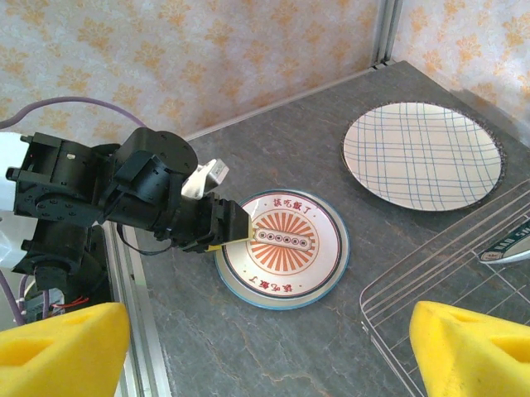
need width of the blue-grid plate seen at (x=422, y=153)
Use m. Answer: 0.257
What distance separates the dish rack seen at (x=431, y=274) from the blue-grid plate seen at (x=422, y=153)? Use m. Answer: 0.217
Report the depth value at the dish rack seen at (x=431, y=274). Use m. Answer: 0.462
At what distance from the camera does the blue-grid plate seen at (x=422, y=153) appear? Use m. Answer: 0.565
